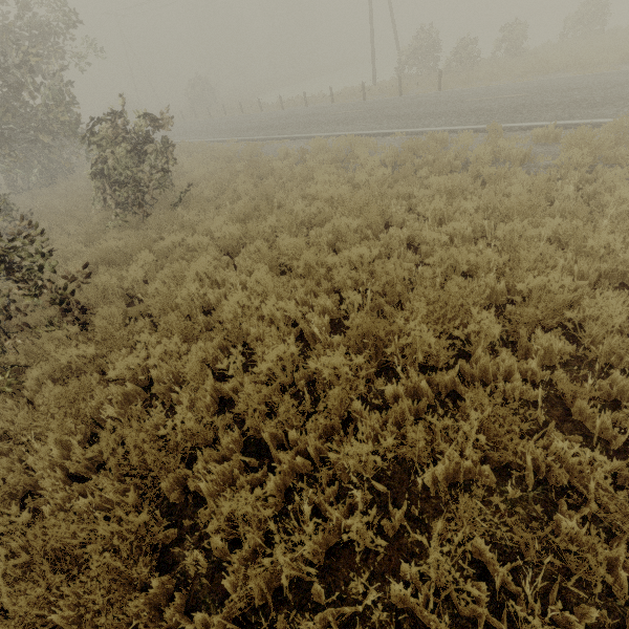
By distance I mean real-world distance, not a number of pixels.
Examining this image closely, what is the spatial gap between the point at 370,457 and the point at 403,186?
23.5 feet

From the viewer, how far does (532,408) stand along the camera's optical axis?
3.41 meters

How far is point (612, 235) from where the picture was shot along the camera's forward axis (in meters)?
4.47

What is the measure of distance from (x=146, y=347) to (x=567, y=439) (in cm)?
547

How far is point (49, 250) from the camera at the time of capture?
605 centimetres

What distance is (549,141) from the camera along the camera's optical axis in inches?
342

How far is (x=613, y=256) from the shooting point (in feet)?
14.7

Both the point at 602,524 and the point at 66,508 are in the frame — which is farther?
the point at 66,508

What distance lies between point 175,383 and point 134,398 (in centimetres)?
56

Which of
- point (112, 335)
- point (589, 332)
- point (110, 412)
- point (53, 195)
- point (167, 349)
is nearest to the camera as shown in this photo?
point (589, 332)

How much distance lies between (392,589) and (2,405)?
551 cm

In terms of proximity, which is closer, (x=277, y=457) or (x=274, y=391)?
(x=277, y=457)

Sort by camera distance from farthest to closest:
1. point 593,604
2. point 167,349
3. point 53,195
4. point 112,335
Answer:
point 53,195
point 112,335
point 167,349
point 593,604

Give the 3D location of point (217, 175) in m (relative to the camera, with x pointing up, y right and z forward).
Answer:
(5.34, -3.71, 12.94)

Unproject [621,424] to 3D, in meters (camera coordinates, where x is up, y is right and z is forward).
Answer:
(-1.03, 2.90, 3.13)

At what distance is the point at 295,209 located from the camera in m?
8.20

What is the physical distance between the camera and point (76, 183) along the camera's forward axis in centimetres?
1663

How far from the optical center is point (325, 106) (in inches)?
843

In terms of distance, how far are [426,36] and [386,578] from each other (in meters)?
28.6

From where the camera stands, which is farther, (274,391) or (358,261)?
(358,261)

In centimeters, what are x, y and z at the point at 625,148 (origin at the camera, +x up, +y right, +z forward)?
(345, 645, 685)

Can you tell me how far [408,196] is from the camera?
802 centimetres
